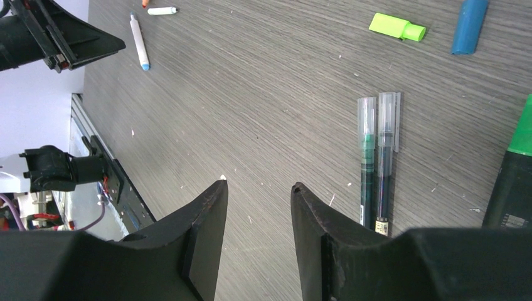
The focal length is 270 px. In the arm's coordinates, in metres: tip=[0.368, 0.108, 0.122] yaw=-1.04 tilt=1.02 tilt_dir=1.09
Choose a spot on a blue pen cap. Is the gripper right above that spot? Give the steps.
Blue pen cap: pixel (464, 29)
Where the gripper would land: (344, 167)
Gap right in the image ~ 0.082 m
Gap up in the image ~ 0.092 m
Image right, in the arm's axes = (cos(yaw), sin(yaw)) = (cos(-1.04), sin(-1.04)) = (0.506, -0.862)
Image up, in the arm's axes = (-sin(yaw), cos(yaw)) = (0.862, 0.506)
Move = gap right * image right + gap up * image up = 0.082 * (0.506, -0.862) + 0.092 * (0.862, 0.506) = (0.121, -0.024) m
Target = tip + move = (0.368, 0.108) + (0.121, -0.024) = (0.489, 0.084) m
Distance to move = sqrt(0.121**2 + (-0.024)**2) = 0.123 m
Lined up (within 0.02 m)? 0.123 >= 0.02, so no
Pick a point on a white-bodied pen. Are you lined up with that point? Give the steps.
White-bodied pen: pixel (135, 28)
Where the gripper would land: (344, 167)
Gap right in the image ~ -0.374 m
Gap up in the image ~ 0.210 m
Image right, in the arm's axes = (cos(yaw), sin(yaw)) = (cos(-1.04), sin(-1.04)) = (0.506, -0.862)
Image up, in the arm's axes = (-sin(yaw), cos(yaw)) = (0.862, 0.506)
Move = gap right * image right + gap up * image up = -0.374 * (0.506, -0.862) + 0.210 * (0.862, 0.506) = (-0.008, 0.429) m
Target = tip + move = (0.368, 0.108) + (-0.008, 0.429) = (0.360, 0.537) m
Distance to move = sqrt((-0.008)**2 + 0.429**2) = 0.429 m
Lined up (within 0.02 m)? 0.429 >= 0.02, so no
